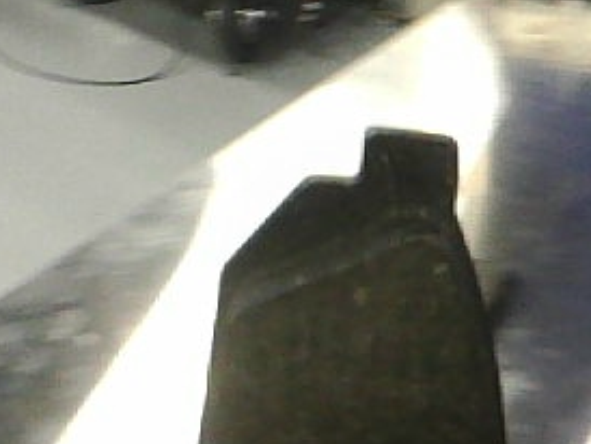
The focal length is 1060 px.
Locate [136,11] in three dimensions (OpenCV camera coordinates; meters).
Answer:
(-0.371, -0.492, 2.567)

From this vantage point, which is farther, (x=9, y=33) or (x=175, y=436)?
(x=9, y=33)

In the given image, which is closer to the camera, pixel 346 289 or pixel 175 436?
pixel 346 289

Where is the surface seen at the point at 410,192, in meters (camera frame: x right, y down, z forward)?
(0.014, -0.003, 0.127)

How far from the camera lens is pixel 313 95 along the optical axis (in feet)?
2.050

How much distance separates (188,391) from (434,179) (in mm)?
329

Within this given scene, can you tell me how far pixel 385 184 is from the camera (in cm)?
13.0

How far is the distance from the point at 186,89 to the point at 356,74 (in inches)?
65.59

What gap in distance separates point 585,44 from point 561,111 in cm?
7.4

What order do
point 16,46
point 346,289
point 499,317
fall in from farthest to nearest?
point 16,46
point 499,317
point 346,289

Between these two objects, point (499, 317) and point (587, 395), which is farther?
point (499, 317)

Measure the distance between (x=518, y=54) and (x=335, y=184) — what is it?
52.5cm

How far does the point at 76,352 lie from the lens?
469 millimetres

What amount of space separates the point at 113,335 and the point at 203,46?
1.981 meters

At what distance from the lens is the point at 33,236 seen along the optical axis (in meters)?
1.915

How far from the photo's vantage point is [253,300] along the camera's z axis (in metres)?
0.120

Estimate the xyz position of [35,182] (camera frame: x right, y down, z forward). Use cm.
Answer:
(-48.9, -7.3, 204.9)

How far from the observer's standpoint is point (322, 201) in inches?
5.20

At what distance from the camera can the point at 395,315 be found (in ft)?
0.378

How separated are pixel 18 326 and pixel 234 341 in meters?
0.389

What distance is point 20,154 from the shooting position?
2135mm

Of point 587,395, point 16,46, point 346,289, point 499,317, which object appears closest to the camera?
point 346,289

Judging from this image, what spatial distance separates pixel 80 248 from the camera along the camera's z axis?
20.74 inches
